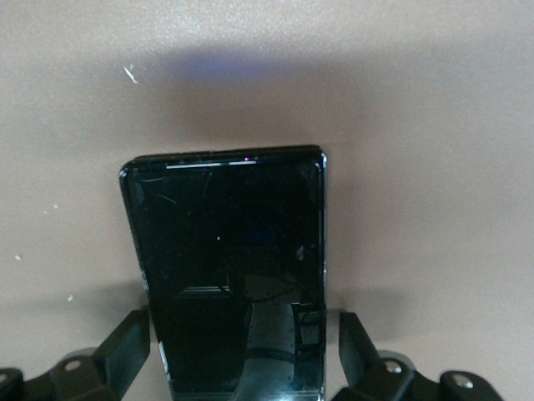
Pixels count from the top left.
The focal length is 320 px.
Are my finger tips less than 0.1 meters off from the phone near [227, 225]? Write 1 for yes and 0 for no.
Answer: 1
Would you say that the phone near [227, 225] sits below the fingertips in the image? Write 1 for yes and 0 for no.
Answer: 0
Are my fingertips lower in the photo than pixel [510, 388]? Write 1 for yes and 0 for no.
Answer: 0
